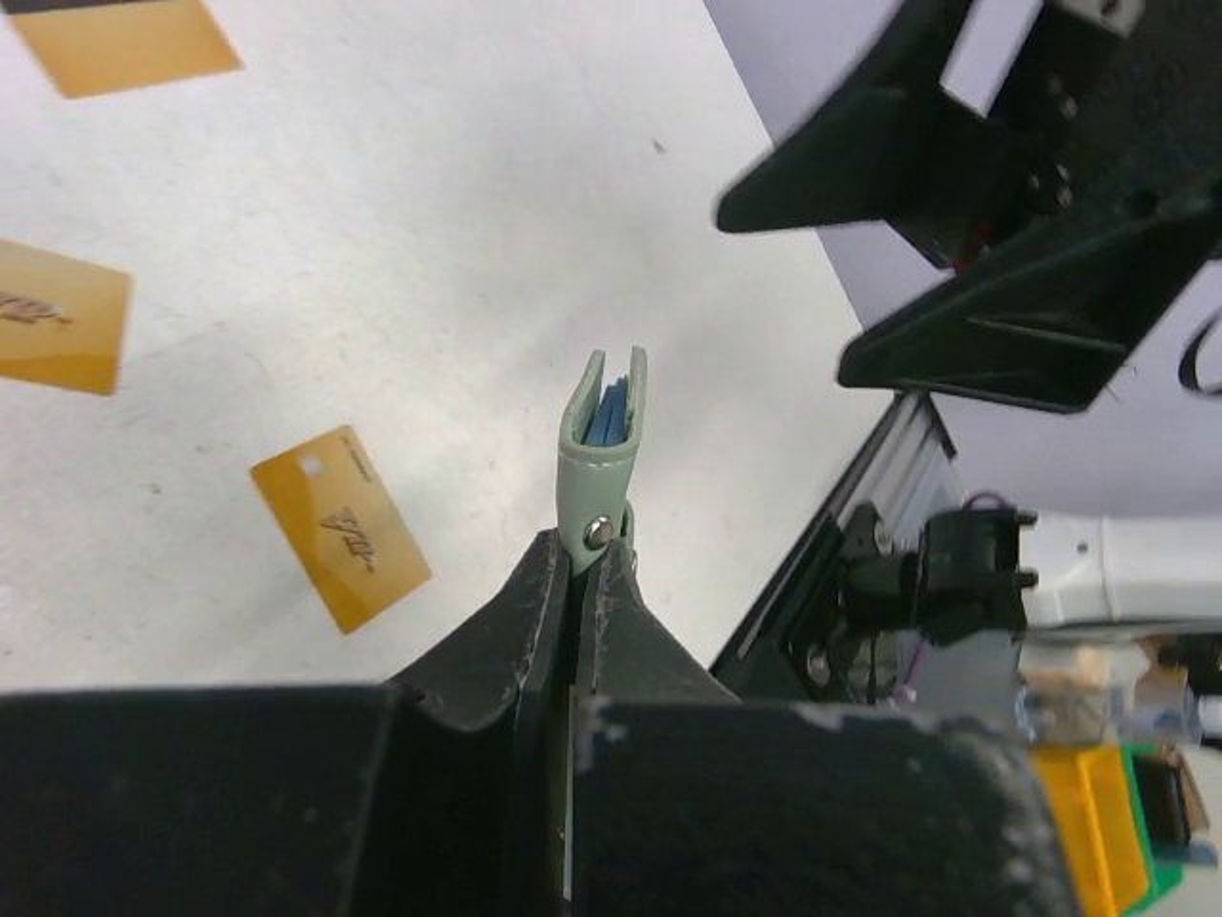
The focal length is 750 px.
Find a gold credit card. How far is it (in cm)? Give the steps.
Pixel: (325, 491)
Endpoints: (298, 446), (389, 606)
Size in pixels = sqrt((389 - 298)**2 + (606 - 446)**2) = 184 px
Actual size ~ 8.4 cm
Distance from the camera = focal length * actual size / size in pixels = 750 * 8.4 / 184 = 34.2 cm
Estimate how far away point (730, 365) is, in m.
0.583
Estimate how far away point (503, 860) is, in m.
0.062
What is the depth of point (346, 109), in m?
0.395
